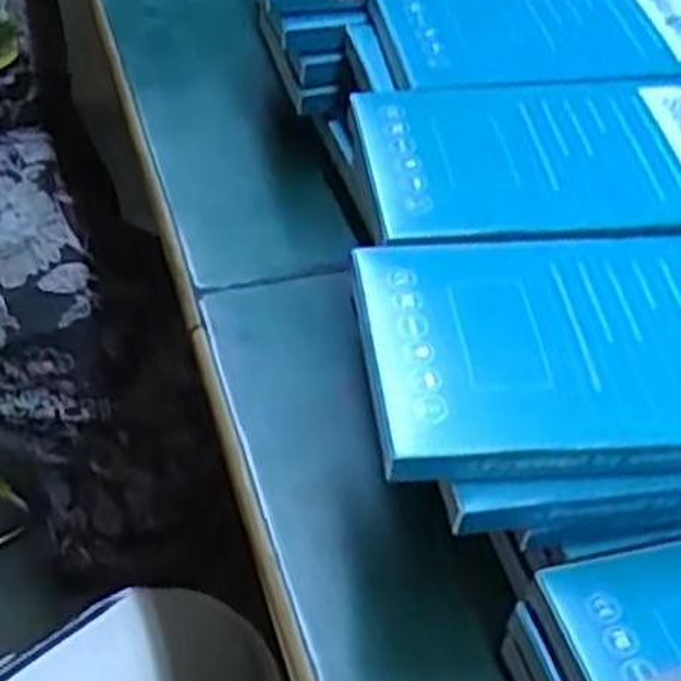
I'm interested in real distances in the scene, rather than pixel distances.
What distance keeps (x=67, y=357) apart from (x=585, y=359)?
43.5 centimetres

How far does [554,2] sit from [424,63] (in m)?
0.07

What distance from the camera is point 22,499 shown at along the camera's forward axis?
1.05 metres

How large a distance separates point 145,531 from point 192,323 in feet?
1.27

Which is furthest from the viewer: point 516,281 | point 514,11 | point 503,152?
point 514,11

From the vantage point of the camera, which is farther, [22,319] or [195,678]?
[22,319]

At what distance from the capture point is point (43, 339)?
640mm

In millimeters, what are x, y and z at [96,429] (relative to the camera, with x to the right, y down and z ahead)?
(-165, 60, 672)

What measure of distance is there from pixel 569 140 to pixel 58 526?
59.8cm

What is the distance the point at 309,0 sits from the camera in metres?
0.42

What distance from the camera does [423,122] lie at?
356 mm

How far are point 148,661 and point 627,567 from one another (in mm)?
343

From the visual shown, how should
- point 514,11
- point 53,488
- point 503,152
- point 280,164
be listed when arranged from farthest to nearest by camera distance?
point 53,488
point 280,164
point 514,11
point 503,152

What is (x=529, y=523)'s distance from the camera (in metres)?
0.28

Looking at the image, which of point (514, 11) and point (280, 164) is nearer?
point (514, 11)

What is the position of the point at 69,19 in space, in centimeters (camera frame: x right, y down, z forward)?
(-24.2, -28.8, 89.1)

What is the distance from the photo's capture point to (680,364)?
0.28 metres

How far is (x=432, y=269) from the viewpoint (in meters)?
0.31

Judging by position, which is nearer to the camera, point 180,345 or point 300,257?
point 300,257

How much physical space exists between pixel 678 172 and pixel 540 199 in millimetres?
50

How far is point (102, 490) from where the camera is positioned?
0.73 meters

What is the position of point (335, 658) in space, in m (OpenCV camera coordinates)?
(-0.002, 0.114, 0.360)

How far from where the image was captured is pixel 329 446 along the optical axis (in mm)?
350
